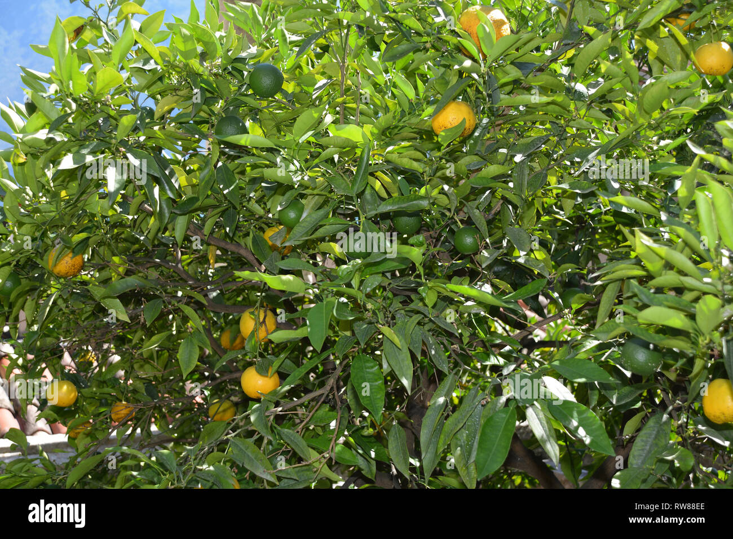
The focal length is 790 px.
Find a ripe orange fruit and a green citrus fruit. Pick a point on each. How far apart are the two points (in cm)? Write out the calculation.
Ripe orange fruit: at (473, 23), depth ≈ 127.1 cm
Green citrus fruit: at (640, 357), depth ≈ 110.3 cm
Offset in the image plane ≈ 56.1 cm
Depth offset = 127.1 - 110.3 = 16.8 cm
Total distance = √(offset in the image plane² + depth offset²) = √(56.1² + 16.8²) = 58.6 cm
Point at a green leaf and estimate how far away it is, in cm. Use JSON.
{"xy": [495, 441], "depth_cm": 101.1}
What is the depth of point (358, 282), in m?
1.147
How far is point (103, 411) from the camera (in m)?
1.805
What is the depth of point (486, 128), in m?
1.320
